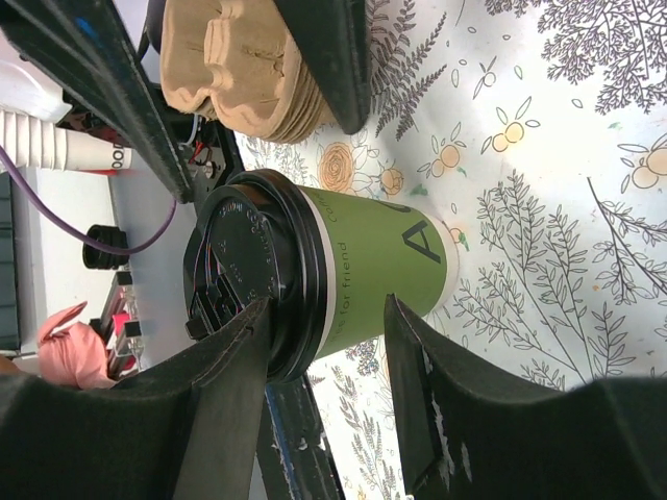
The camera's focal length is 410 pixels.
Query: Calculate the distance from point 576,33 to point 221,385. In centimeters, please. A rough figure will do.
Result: approx 20 centimeters
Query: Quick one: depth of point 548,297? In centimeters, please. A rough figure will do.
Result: It's about 18 centimeters away.
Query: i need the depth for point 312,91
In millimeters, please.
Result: Estimated at 233 millimeters.
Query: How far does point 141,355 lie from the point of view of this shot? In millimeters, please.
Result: 780 millimeters or so.
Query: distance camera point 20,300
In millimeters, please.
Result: About 1945 millimeters.
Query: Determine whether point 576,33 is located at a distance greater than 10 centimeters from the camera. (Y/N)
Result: Y.
